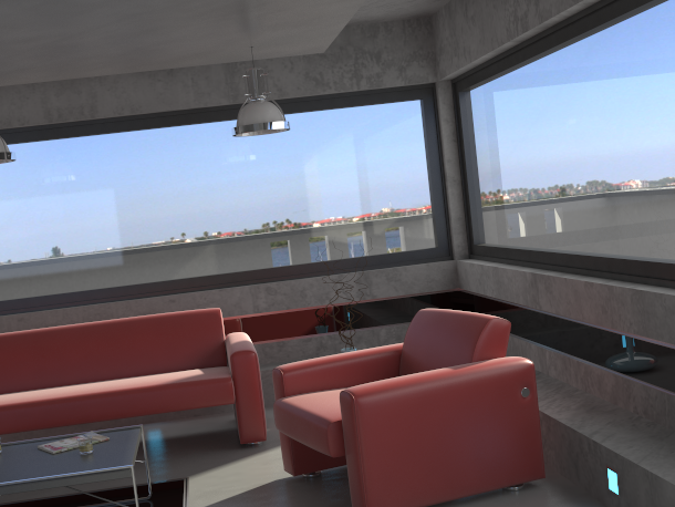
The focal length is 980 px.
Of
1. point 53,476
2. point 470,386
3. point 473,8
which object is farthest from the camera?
point 473,8

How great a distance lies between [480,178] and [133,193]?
2.85m

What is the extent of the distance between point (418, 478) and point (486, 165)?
3632 mm

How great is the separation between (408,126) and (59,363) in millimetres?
3499

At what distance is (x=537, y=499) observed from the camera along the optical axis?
4.87 metres

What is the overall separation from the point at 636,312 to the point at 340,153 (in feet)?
12.4

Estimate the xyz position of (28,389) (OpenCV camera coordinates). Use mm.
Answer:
(-2239, 981, 6971)

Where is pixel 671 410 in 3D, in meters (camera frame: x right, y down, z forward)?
(1.59, 0.75, 4.77)

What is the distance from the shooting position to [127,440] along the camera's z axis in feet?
17.2

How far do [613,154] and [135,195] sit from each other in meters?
4.08

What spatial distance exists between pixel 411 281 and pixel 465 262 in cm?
50

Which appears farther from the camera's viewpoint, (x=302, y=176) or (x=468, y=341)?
(x=302, y=176)

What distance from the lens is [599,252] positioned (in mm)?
5872

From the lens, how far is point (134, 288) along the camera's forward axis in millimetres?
8040

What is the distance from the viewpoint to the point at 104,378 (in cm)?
705

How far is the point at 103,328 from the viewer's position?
7168 millimetres

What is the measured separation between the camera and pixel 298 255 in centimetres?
829

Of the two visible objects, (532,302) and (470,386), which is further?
(532,302)

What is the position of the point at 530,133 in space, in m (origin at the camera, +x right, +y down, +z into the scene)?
(1.31, -0.81, 6.78)

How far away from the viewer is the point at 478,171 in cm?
806

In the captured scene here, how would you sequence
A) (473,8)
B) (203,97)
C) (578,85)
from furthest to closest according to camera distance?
(203,97) > (473,8) > (578,85)

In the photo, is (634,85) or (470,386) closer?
(470,386)

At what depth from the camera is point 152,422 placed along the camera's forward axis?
25.2 ft
